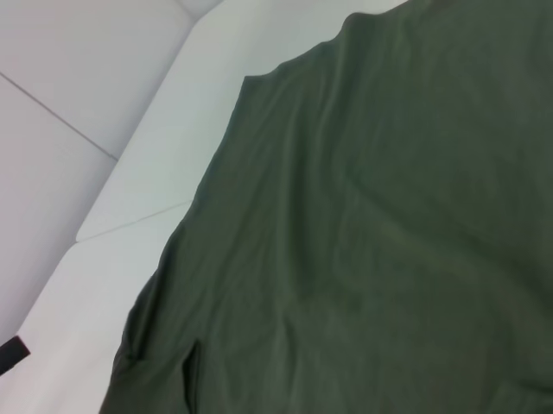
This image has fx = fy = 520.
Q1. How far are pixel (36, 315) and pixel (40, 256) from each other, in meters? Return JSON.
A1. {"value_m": 0.133}

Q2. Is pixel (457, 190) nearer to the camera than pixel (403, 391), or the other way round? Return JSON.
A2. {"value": "pixel (403, 391)"}

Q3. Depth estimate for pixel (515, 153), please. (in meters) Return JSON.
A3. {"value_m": 0.332}

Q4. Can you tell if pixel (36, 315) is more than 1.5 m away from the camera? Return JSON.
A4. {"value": false}

